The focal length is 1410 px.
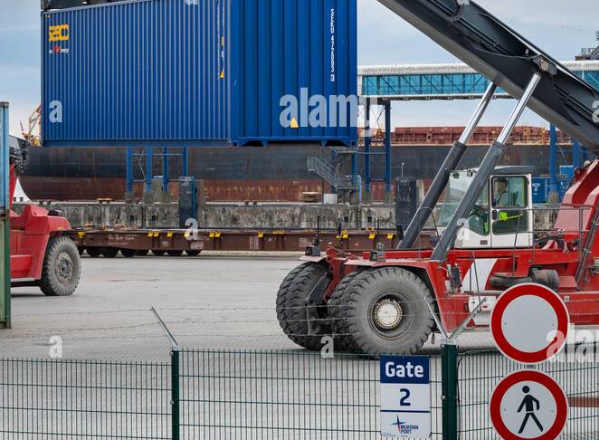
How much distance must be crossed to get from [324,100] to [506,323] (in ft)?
34.1

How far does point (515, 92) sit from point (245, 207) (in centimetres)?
3276

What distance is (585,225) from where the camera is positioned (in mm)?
19915

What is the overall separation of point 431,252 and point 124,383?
5058mm

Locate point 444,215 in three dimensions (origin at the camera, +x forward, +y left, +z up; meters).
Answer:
(19.86, -2.05, 0.06)

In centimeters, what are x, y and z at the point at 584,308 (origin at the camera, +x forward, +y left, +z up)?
(1944, -392, -122)

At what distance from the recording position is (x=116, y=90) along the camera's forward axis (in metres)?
21.4

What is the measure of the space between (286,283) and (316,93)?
2.72 metres

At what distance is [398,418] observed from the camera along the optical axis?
10126 mm

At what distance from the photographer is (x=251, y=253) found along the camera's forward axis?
49.0 meters

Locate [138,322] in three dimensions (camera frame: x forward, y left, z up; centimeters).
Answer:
(2547, 288, -184)

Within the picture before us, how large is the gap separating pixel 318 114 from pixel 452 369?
31.3 ft

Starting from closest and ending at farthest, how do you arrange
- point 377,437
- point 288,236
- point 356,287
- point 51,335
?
1. point 377,437
2. point 356,287
3. point 51,335
4. point 288,236

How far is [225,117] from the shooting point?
19.1m

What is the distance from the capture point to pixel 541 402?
923 cm

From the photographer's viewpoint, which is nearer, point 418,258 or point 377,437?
point 377,437

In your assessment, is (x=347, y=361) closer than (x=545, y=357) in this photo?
No

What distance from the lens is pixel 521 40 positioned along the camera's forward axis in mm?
19688

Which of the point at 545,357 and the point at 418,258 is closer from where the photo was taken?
the point at 545,357

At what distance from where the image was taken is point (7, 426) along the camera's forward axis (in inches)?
554

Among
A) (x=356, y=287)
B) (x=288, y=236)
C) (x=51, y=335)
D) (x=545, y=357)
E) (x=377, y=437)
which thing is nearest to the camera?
(x=545, y=357)

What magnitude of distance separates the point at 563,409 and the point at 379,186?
67.7m

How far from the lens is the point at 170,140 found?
20.3 m
